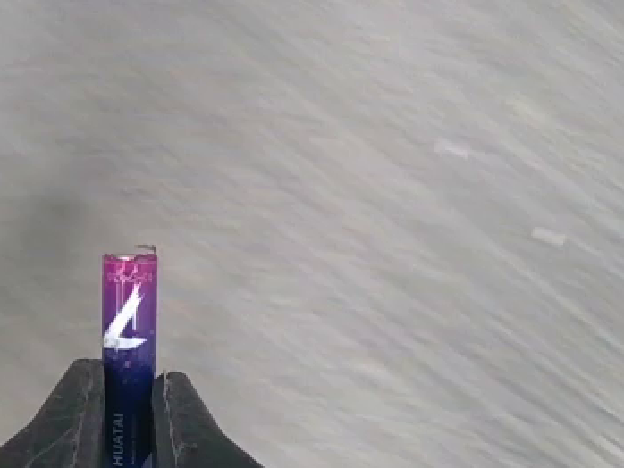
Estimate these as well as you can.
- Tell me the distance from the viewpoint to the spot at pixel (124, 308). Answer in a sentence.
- The camera depth at the spot at pixel (124, 308) is 12.9cm.
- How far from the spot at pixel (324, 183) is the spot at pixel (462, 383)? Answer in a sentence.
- Measured in 3D, the distance from the spot at pixel (462, 383) to the spot at pixel (324, 183) is 6.3cm.
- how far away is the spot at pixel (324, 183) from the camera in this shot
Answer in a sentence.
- From the viewpoint of this photo, the spot at pixel (324, 183) is 20.5cm away.
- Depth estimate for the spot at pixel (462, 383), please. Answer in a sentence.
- Along the camera's viewing axis, the spot at pixel (462, 383) is 21.1cm out.
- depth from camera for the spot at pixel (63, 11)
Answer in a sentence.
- From the lens, the spot at pixel (63, 11) is about 19.0cm away.
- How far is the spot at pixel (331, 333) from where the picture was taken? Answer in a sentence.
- The spot at pixel (331, 333) is at a depth of 20.3cm.
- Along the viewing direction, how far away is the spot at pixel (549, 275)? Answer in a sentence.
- In camera coordinates, the spot at pixel (549, 275) has a depth of 22.0cm.
